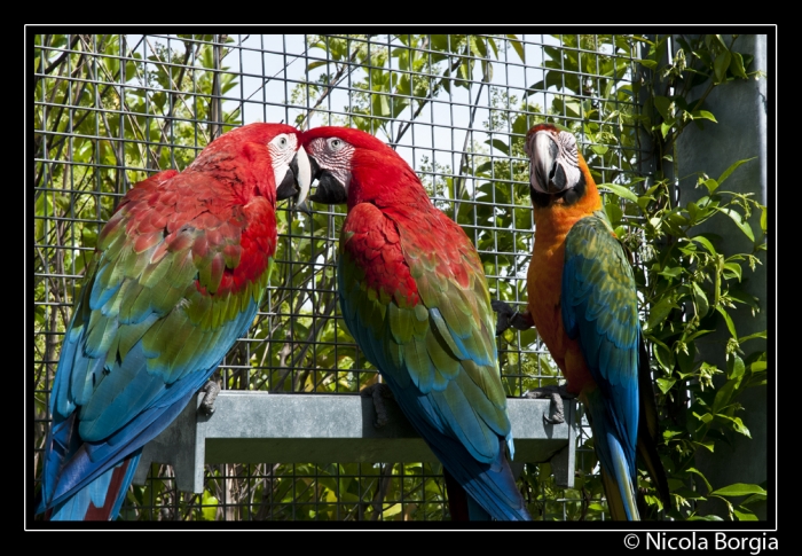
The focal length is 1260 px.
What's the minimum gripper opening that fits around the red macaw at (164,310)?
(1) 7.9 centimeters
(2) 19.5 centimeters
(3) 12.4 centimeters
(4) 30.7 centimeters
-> 2
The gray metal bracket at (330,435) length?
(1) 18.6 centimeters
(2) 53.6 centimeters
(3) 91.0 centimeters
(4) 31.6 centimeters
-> 2
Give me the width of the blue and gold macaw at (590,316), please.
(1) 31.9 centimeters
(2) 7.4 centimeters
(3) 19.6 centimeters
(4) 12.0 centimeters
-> 3
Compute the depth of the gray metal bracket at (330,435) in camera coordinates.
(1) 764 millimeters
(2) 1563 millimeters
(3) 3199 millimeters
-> 2
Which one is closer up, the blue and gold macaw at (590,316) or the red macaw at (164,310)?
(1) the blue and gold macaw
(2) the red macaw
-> 2
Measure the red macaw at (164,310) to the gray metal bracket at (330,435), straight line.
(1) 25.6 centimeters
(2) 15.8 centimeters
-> 1
